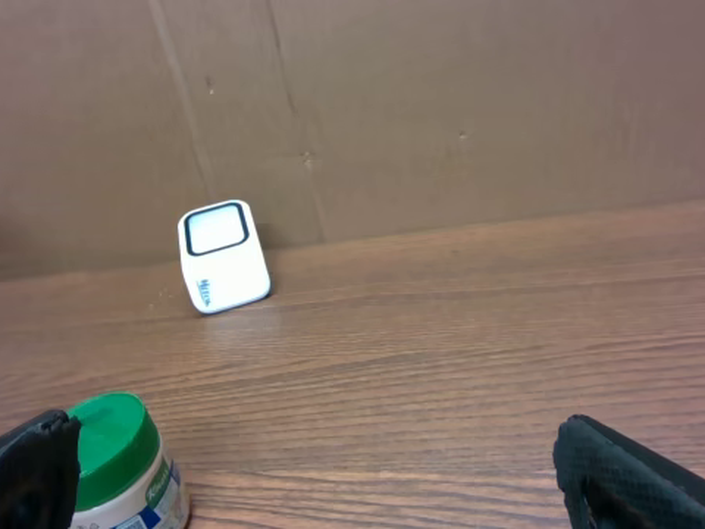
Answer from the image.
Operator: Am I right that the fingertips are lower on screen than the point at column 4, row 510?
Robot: no
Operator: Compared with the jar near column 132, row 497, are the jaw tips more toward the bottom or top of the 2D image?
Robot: top
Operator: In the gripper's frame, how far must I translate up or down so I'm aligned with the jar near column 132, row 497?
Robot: 150 millimeters down
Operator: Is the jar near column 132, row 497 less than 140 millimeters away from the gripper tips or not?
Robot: no
